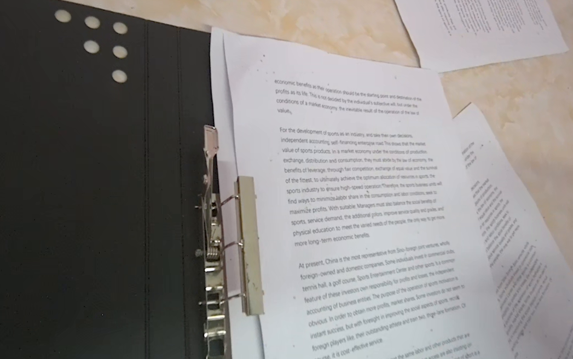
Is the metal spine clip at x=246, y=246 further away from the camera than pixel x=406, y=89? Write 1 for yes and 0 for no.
0
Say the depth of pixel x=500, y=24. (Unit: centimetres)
Maybe 42.8 centimetres.
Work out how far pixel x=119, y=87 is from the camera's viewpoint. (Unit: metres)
Its depth is about 0.206 metres.
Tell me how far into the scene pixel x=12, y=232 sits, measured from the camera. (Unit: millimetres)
I'd say 165 millimetres.
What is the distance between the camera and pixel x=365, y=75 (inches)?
Around 11.9 inches.
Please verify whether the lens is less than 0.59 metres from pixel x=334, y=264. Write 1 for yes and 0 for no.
1
